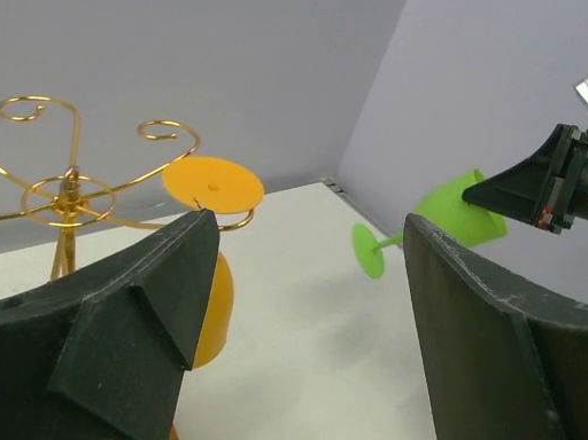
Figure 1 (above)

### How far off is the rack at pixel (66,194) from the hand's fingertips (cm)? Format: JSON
{"value_cm": 22.0}

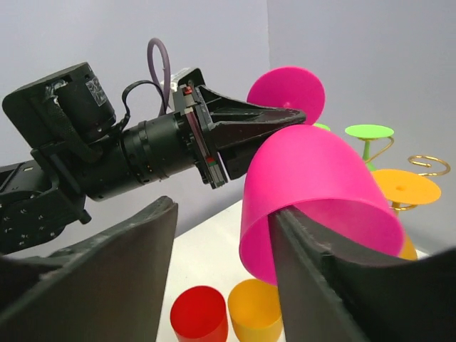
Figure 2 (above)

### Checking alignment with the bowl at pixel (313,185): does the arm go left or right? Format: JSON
{"value": "right"}

